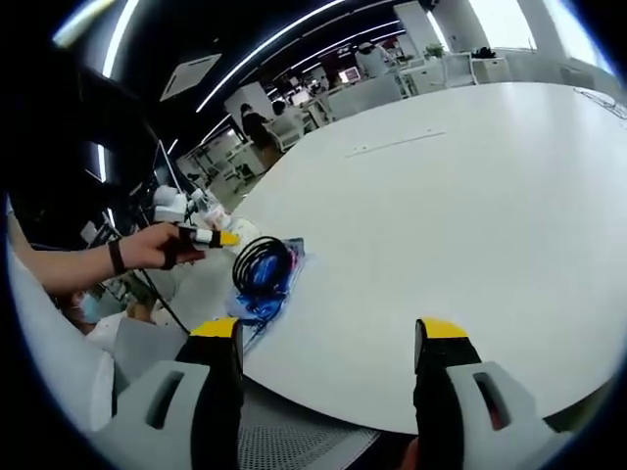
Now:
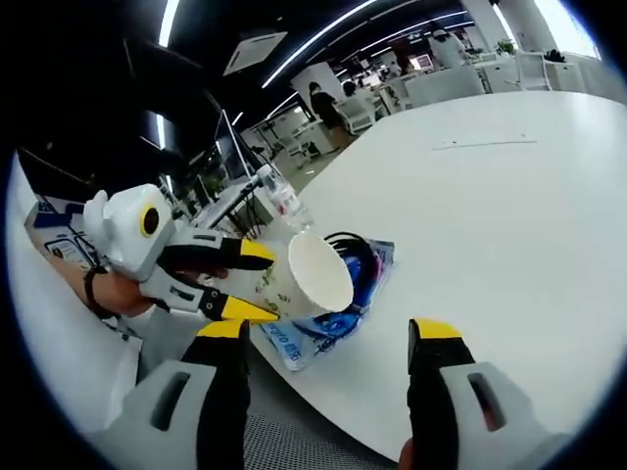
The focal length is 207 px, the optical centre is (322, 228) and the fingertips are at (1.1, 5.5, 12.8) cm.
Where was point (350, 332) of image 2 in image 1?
[276, 314]
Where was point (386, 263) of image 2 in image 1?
[299, 256]
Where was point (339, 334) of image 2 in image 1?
[268, 317]
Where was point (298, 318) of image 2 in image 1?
[233, 309]
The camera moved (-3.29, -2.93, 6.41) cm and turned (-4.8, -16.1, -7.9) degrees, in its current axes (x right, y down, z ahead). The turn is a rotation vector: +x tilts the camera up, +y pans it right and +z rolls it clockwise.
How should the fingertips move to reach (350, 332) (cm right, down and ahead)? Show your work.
Match in image 1: (276, 314)
Lens distortion: too large to triangulate
Depth ~ 22.3 cm
Right of the camera ~ 3.2 cm
Down from the camera ~ 12.3 cm
Offset = (right, down, depth) - fingertips = (3.2, 12.3, 22.3) - (1.1, 5.5, 12.8) = (2.1, 6.8, 9.5) cm
Between the fingers? no
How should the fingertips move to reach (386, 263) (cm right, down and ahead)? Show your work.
Match in image 1: (299, 256)
Lens distortion: too large to triangulate
Depth ~ 26.4 cm
Right of the camera ~ 8.4 cm
Down from the camera ~ 4.7 cm
Offset = (right, down, depth) - fingertips = (8.4, 4.7, 26.4) - (1.1, 5.5, 12.8) = (7.3, -0.8, 13.6) cm
Between the fingers? no
